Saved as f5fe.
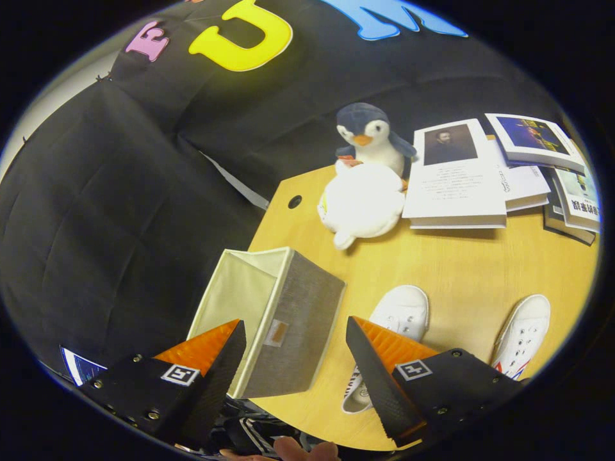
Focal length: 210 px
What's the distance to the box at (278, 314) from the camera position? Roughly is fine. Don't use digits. Two hundred thirty millimetres.
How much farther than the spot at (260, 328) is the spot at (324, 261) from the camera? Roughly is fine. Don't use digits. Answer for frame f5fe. Two hundred thirty-one millimetres.
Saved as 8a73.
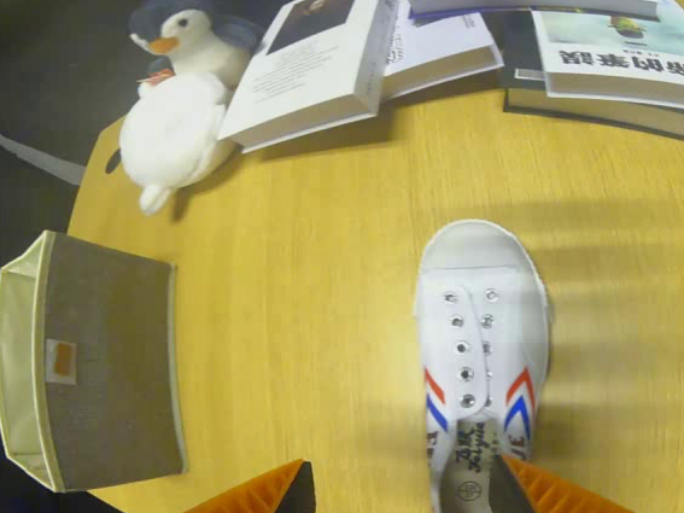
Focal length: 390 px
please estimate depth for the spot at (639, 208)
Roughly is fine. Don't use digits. Two hundred twenty-eight millimetres.
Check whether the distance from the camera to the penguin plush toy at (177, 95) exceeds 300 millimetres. Yes.
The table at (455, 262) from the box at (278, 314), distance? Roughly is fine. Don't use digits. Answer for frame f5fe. Two hundred sixty-five millimetres.
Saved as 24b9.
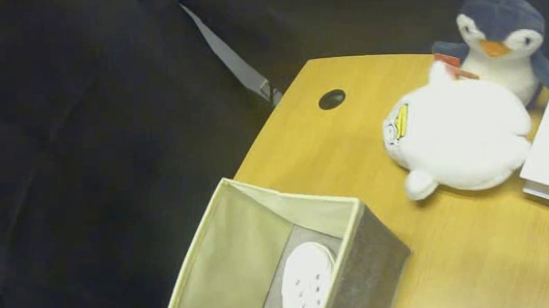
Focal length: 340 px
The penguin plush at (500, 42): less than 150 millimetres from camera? No.
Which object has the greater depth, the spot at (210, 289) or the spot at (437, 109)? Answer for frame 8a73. The spot at (210, 289).
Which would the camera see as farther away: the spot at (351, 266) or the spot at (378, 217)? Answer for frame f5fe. The spot at (351, 266).
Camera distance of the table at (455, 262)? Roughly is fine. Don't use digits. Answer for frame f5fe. Two hundred fifty-seven millimetres.
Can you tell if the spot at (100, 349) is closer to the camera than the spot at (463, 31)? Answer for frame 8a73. No.
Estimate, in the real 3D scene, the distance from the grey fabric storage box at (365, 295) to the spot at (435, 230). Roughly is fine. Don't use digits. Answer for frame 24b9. One hundred fifty-five millimetres.
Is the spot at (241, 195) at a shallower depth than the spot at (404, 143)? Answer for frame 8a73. No.
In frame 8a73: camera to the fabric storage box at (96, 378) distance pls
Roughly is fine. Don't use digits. Three hundred four millimetres.
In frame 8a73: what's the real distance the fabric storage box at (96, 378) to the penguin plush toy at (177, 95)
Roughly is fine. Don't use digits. Three hundred thirty-three millimetres.
